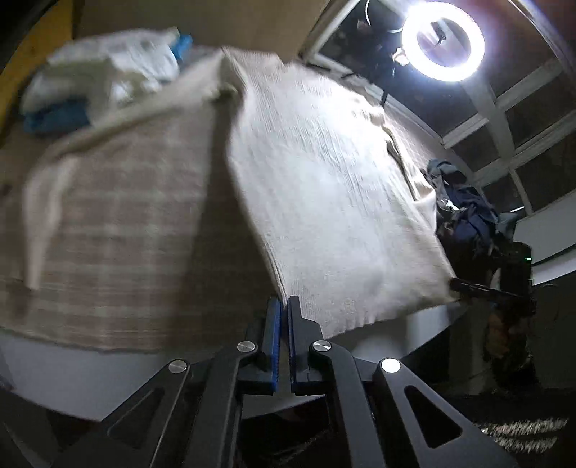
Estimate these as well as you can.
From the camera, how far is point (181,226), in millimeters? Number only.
224
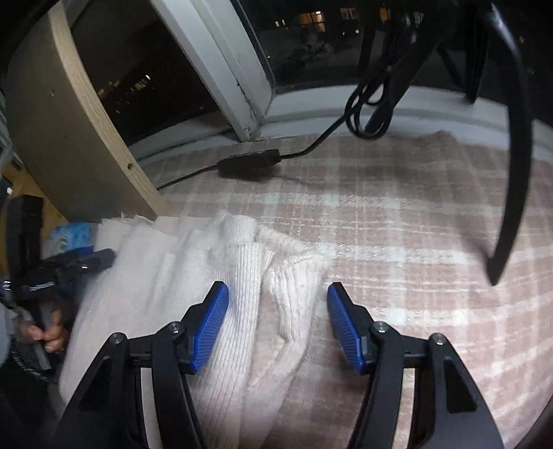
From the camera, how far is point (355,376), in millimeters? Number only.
101
